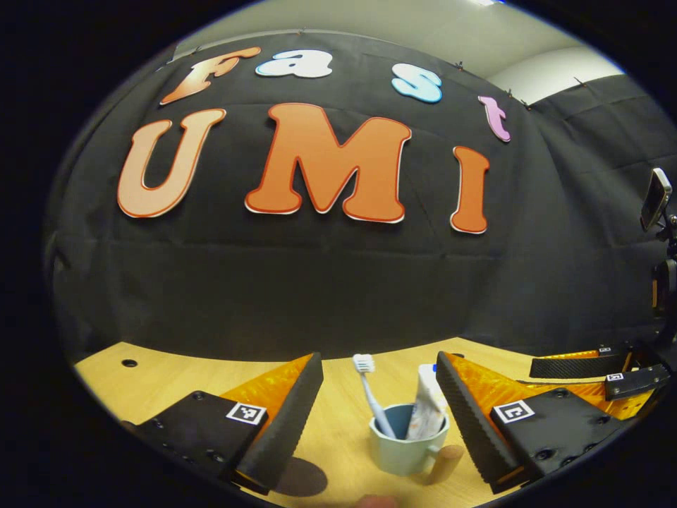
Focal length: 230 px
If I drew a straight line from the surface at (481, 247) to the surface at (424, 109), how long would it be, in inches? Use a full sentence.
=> The Euclidean distance from the surface at (481, 247) to the surface at (424, 109) measures 22.4 inches.
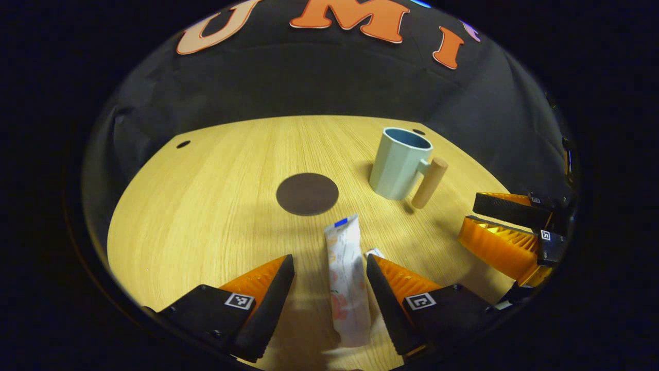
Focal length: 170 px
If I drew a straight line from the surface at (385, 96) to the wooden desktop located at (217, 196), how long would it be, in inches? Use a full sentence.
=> The Euclidean distance from the surface at (385, 96) to the wooden desktop located at (217, 196) measures 21.8 inches.
